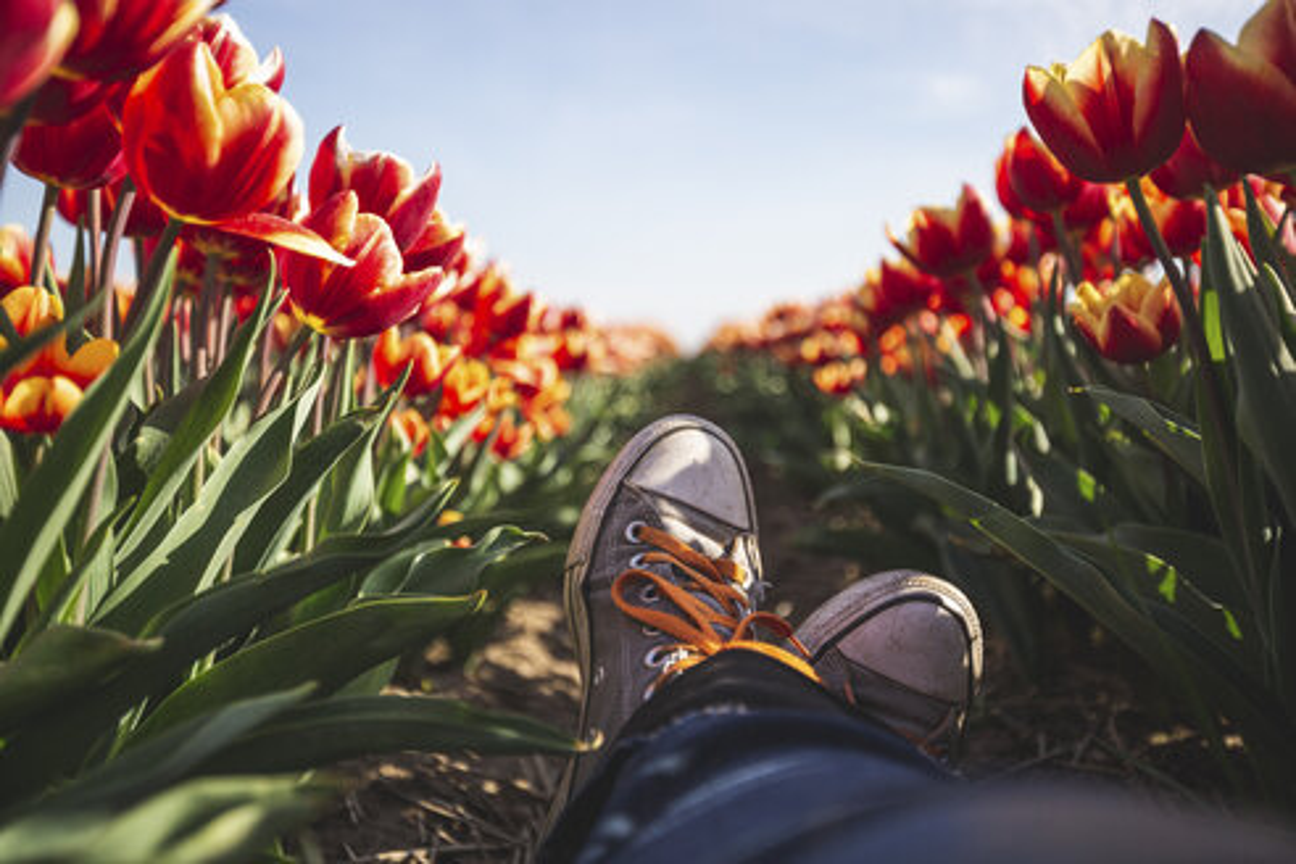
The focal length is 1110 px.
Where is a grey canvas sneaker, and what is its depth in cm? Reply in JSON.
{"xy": [657, 567], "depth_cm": 61.9}
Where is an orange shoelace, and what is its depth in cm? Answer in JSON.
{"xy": [696, 609], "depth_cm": 55.9}
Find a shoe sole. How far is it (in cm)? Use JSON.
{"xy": [588, 541], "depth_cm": 64.0}
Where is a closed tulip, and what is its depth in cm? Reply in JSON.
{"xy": [209, 138], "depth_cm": 38.1}
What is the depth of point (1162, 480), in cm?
58.6
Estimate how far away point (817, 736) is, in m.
0.371
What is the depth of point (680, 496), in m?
0.674
